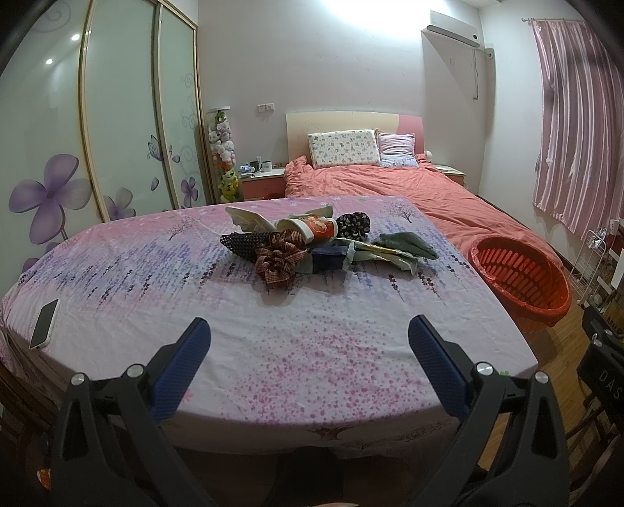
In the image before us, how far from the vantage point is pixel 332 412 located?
18.1cm

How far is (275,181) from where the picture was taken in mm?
2056

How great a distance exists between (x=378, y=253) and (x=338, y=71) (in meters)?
2.343

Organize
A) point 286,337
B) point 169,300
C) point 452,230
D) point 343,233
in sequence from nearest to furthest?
point 286,337 → point 169,300 → point 343,233 → point 452,230

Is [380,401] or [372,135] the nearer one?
[380,401]

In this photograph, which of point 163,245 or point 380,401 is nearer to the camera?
point 380,401

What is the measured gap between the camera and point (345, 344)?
24.7cm

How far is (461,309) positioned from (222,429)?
319 millimetres

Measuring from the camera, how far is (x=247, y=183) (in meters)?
2.074

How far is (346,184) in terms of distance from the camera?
5.478 feet

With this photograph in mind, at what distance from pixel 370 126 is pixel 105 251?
2357 mm

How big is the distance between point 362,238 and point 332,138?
192.7cm

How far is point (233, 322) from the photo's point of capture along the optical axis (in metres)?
0.280

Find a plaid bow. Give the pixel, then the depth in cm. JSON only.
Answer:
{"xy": [279, 263], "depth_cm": 33.0}

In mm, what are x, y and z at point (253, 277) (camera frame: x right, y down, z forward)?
(-88, 33, 360)

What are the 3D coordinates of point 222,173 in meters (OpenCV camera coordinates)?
(-0.859, -0.803, 2.149)

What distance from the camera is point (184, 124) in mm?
1632

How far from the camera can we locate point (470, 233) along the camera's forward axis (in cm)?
96.6

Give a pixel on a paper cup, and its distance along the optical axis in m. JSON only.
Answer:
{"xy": [316, 230], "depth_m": 0.361}
